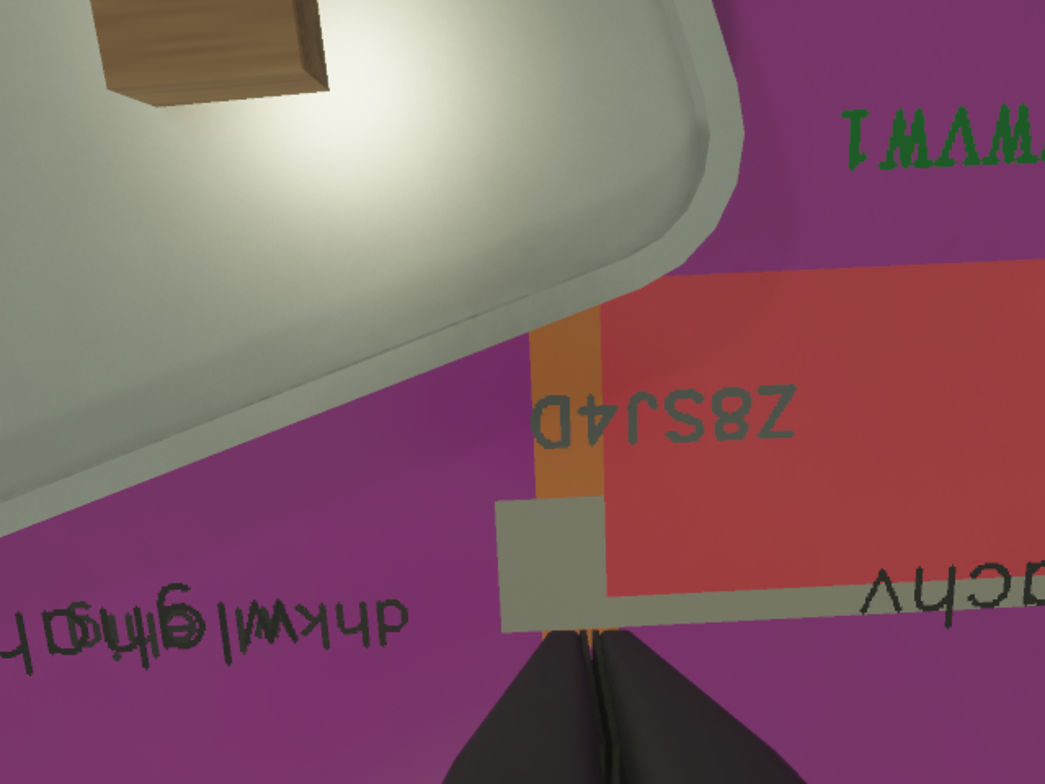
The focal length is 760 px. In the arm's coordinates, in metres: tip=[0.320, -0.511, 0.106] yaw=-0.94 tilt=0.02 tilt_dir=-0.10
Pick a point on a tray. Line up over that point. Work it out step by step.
Tray: at (329, 219)
Going straight down, the gripper lands at: (560, 522)
Error right in the image ≈ -0.049 m
Error up in the image ≈ 0.069 m
Image right, in the arm's axes = (cos(yaw), sin(yaw)) = (cos(-0.94), sin(-0.94)) = (0.590, -0.808)
Image up, in the arm's axes = (-sin(yaw), cos(yaw)) = (0.808, 0.590)
Move = error right × image right + error up × image up = -0.049 × (0.590, -0.808) + 0.069 × (0.808, 0.590) = (0.027, 0.080) m
New position = tip + move = (0.320, -0.511) + (0.027, 0.080) = (0.347, -0.431) m
Distance to move = √(0.027² + 0.080²) = 0.084 m
Lined up already (within 0.02 m)? 0.084 ≥ 0.02, so no
